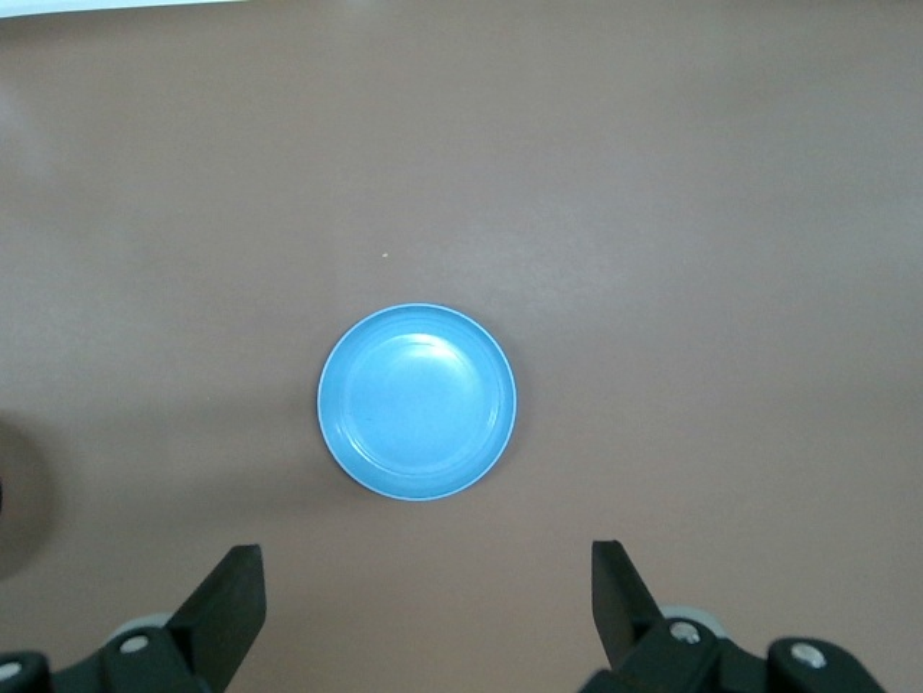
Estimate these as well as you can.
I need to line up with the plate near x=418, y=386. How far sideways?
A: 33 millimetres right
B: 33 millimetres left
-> B
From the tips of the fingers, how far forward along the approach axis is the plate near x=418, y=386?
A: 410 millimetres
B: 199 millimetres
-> A
